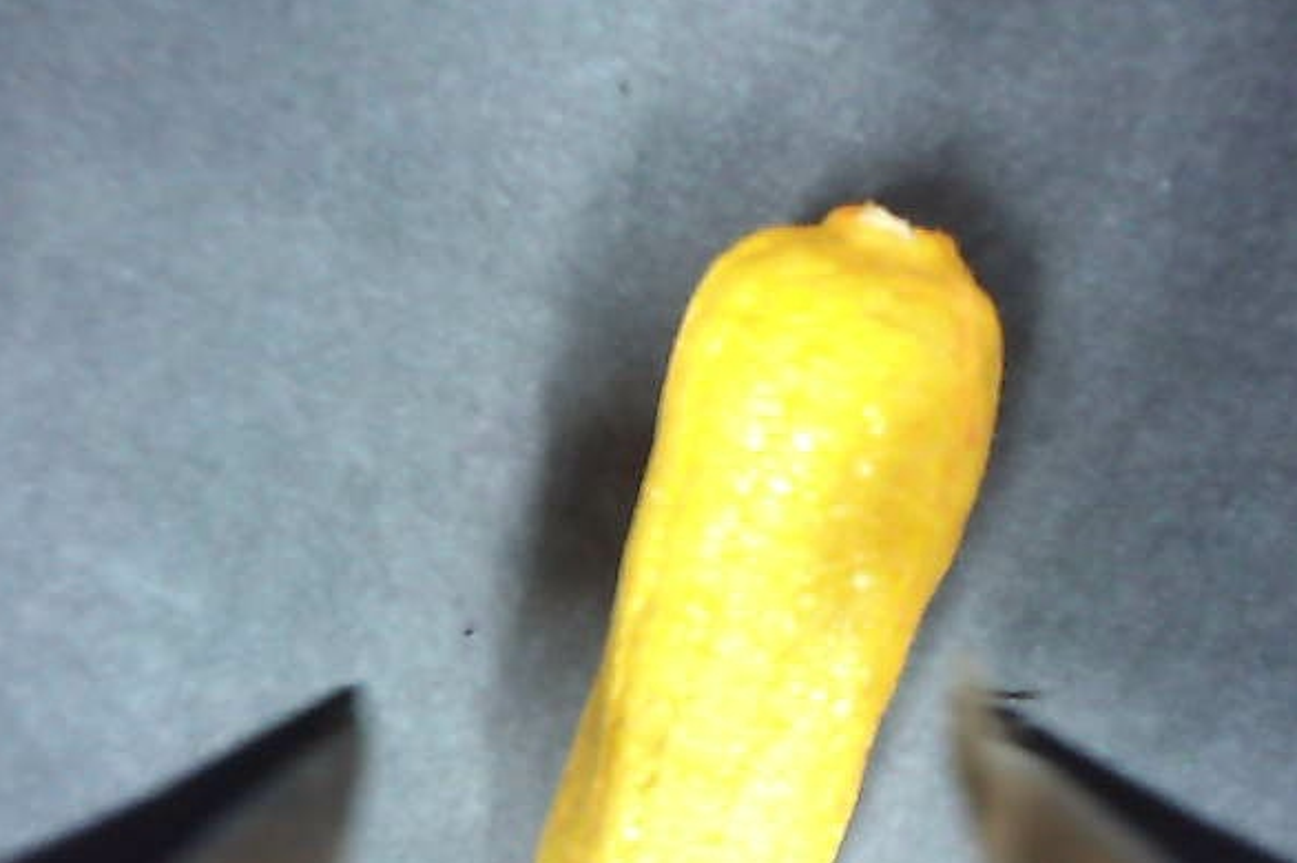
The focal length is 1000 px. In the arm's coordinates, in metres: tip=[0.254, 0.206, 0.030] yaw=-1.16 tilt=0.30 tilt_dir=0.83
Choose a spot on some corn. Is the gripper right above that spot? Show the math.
Corn: pixel (766, 633)
Where the gripper would land: (667, 711)
Gap right in the picture: about 0.013 m
Gap up in the picture: about 0.014 m
Picture right, in the arm's axes = (cos(yaw), sin(yaw)) = (cos(-1.16), sin(-1.16)) = (0.399, -0.917)
Picture up, in the arm's axes = (-sin(yaw), cos(yaw)) = (0.917, 0.399)
Move = gap right * picture right + gap up * picture up = 0.013 * (0.399, -0.917) + 0.014 * (0.917, 0.399) = (0.018, -0.006) m
Target = tip + move = (0.254, 0.206) + (0.018, -0.006) = (0.272, 0.200) m
Length of the move = sqrt(0.018^2 + (-0.006)^2) = 0.019 m
Lined up (within 0.02 m)? 0.019 < 0.02, so yes
